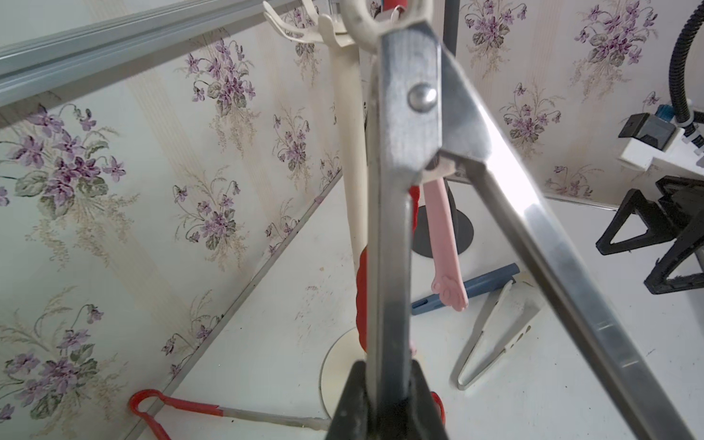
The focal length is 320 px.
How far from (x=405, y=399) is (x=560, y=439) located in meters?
0.413

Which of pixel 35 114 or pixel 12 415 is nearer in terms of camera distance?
pixel 35 114

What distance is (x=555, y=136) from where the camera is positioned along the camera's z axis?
0.645 meters

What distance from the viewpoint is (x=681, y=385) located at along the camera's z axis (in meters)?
0.375

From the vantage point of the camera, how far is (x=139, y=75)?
396mm

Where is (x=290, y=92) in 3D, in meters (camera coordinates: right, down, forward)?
(-0.116, -0.233, 0.625)

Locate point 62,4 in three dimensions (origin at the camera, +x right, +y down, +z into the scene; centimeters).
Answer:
(-27.2, -19.2, 32.3)

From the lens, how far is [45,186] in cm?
34.6

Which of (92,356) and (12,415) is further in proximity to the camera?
(92,356)

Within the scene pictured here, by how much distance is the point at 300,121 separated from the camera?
2.204ft

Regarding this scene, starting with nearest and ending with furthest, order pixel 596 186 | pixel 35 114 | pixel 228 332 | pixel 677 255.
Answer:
pixel 677 255 → pixel 35 114 → pixel 228 332 → pixel 596 186

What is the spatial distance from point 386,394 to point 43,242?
1.364 ft

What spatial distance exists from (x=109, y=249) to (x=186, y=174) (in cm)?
12.3

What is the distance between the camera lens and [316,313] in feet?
1.729

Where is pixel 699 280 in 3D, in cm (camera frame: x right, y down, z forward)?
(29.7, 4.9, 24.5)

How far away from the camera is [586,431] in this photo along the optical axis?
36.2 cm

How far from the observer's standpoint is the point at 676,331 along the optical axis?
41.8 cm

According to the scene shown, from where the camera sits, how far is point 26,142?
1.075ft

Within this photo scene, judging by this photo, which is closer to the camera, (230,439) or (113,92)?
(113,92)

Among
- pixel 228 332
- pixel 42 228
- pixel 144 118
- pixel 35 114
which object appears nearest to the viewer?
pixel 35 114

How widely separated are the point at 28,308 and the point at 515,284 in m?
0.601

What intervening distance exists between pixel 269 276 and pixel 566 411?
0.474 metres
